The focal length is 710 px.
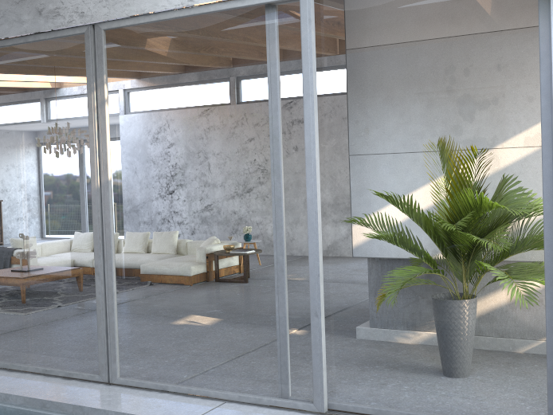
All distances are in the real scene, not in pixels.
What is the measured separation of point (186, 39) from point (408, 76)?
163 centimetres

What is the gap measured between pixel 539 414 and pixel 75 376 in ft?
11.5

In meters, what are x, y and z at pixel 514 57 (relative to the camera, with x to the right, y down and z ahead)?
(1.34, -0.85, 3.92)

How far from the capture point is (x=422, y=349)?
430 centimetres

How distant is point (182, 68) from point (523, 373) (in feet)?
9.82

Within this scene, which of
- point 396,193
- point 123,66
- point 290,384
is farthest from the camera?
point 123,66

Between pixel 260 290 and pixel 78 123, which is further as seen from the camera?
pixel 78 123

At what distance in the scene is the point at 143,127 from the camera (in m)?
5.18

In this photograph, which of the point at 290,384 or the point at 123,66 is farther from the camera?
the point at 123,66

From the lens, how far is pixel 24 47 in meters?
5.74

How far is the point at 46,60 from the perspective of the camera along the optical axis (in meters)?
5.63

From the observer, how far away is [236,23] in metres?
4.73

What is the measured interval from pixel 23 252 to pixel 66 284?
1.73 feet

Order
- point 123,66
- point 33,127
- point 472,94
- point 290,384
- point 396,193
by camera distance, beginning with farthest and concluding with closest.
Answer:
point 33,127, point 123,66, point 290,384, point 396,193, point 472,94

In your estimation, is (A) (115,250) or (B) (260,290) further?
(A) (115,250)

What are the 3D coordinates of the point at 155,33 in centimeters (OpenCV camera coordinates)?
(-86, -125, 507)

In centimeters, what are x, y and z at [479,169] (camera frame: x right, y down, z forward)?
(118, -22, 406)

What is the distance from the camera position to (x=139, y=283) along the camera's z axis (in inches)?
208

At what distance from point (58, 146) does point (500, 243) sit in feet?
11.4

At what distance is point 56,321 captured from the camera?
573cm

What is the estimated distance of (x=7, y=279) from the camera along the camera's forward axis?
5987 mm

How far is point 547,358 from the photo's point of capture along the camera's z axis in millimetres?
3919

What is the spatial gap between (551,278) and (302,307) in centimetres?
156
